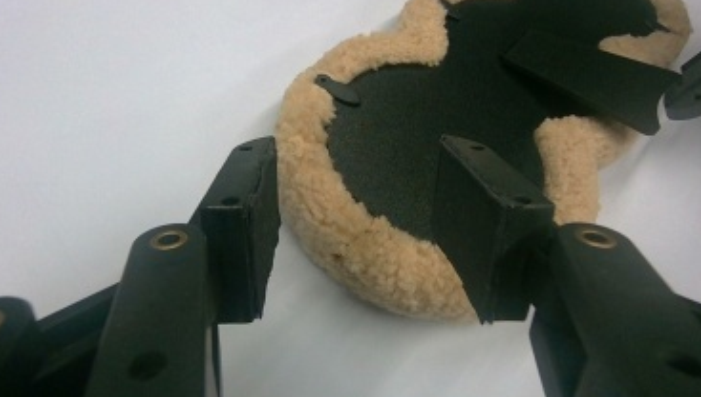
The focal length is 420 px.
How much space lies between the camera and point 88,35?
0.632 feet

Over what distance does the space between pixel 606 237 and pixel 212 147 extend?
147 millimetres

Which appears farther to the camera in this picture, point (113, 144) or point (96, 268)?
point (113, 144)

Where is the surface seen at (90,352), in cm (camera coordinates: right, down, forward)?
(-4.0, 2.4, 6.3)

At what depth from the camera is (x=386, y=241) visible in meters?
0.14

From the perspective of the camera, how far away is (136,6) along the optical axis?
20.9 centimetres

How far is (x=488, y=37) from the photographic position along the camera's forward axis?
0.691ft

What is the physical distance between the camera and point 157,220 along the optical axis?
6.05 inches

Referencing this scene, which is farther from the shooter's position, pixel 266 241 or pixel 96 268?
pixel 96 268

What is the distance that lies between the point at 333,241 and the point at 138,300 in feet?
0.27

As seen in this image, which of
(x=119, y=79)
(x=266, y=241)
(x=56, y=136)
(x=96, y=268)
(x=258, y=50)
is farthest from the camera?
(x=258, y=50)

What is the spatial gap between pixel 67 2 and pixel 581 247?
0.816 ft

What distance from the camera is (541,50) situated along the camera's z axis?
0.21m

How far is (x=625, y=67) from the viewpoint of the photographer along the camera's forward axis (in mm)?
199

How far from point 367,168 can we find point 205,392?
0.377 ft

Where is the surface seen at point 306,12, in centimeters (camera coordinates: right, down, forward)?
(-2.5, -10.7, 23.4)

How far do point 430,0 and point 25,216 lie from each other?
20.3cm

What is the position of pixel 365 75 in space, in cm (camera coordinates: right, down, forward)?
(0.6, -5.4, 18.0)

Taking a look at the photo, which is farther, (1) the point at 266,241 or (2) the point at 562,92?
(2) the point at 562,92

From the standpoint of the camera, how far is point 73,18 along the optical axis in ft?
0.64

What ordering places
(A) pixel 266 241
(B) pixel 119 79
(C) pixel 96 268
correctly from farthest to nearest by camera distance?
(B) pixel 119 79
(C) pixel 96 268
(A) pixel 266 241

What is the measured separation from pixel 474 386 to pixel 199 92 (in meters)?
0.17

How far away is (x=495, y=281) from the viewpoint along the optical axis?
0.275 ft
